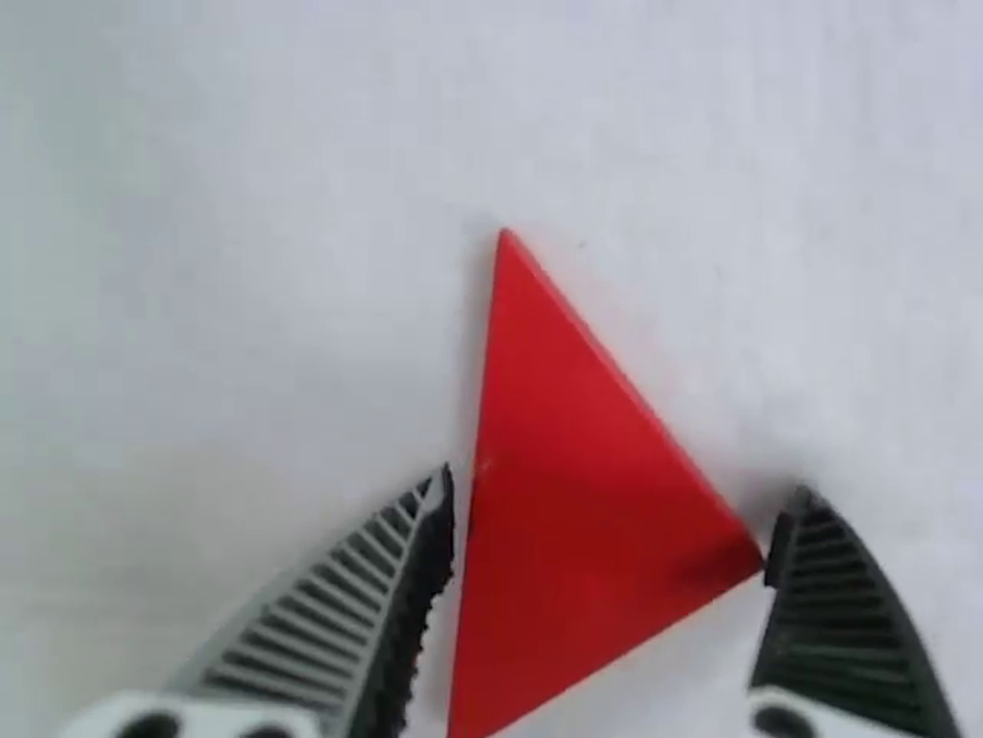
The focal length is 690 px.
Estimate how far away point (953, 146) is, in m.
0.102
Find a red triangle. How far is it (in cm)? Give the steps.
Position in the image: (602, 538)
Endpoints: (476, 483), (728, 509)
Apparent span = √((728 − 476)² + (509 − 483)²) = 253 px
Actual span ≈ 4.3 cm
Depth = focal length × actual span ÷ apparent span = 690 × 4.3 ÷ 253 = 11.7 cm
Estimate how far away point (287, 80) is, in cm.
10.6
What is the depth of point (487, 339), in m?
0.115
